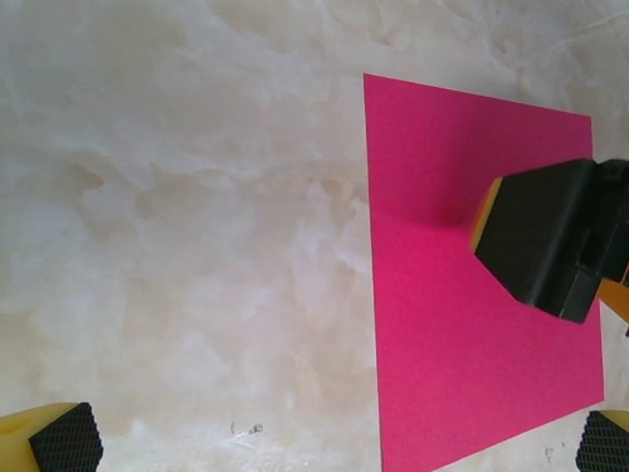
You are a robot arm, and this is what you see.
Euclidean the surface at (370, 203)–the surface at (72, 423) - 6.2 inches.
camera depth of the surface at (72, 423) - 3.5 inches.
the surface at (29, 188) distance from the surface at (267, 327) - 3.7 inches.
the surface at (593, 189) distance from viewpoint - 7.2 inches.
